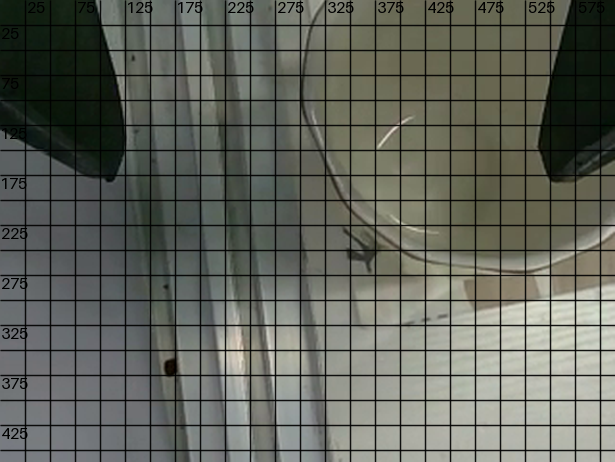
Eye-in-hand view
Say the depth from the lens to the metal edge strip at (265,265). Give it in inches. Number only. 10.8
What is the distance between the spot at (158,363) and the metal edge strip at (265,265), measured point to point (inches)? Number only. 2.3
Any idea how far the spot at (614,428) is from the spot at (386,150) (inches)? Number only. 5.0
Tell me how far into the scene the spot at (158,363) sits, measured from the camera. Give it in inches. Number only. 11.5
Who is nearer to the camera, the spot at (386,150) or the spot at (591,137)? spot at (591,137)
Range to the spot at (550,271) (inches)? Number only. 10.5
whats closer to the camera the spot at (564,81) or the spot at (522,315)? spot at (564,81)
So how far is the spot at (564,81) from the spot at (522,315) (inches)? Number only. 5.7
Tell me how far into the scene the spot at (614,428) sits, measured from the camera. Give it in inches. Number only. 10.3
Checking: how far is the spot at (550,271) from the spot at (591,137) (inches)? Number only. 6.0
